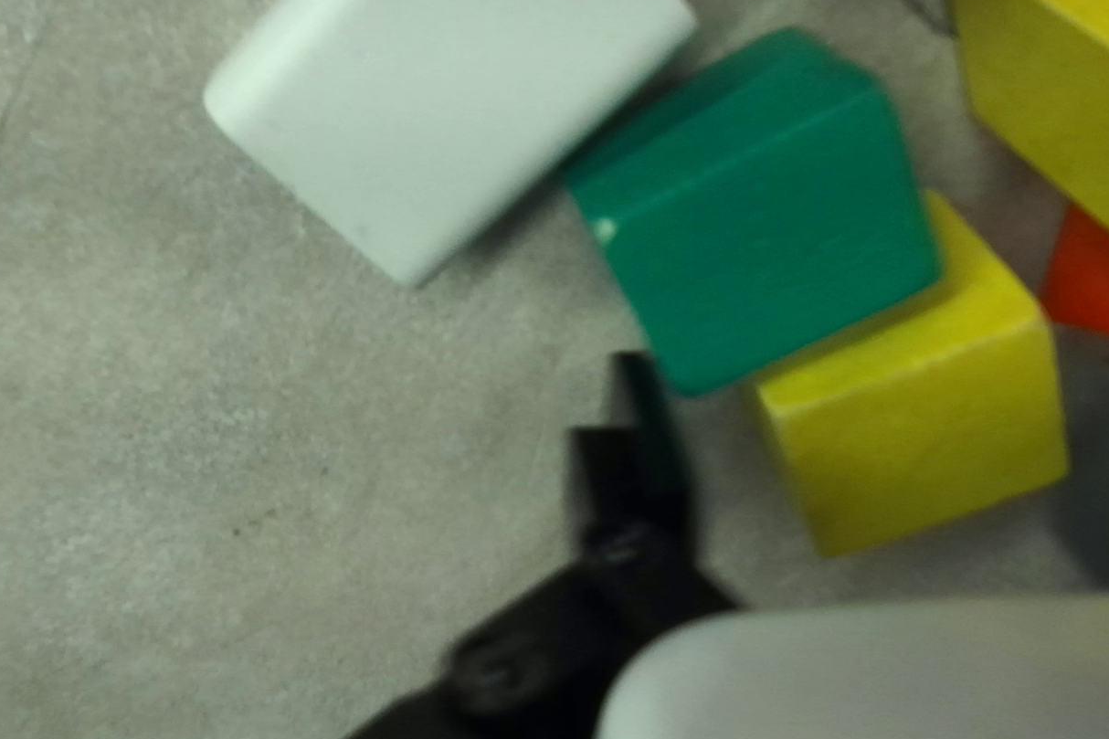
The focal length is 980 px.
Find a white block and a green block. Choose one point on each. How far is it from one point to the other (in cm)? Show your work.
White block: at (483, 15), depth ≈ 11.8 cm
Green block: at (744, 193), depth ≈ 12.5 cm
Offset in the image plane ≈ 3.9 cm
Depth offset = 12.5 - 11.8 = 0.7 cm
Total distance = sqrt(offset in the image plane^2 + depth offset^2) = sqrt(3.9^2 + 0.7^2) = 4.0 cm
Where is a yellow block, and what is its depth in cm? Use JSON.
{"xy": [909, 408], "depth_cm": 14.3}
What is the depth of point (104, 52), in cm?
14.2
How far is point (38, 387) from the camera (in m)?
0.170
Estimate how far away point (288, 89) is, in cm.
12.2
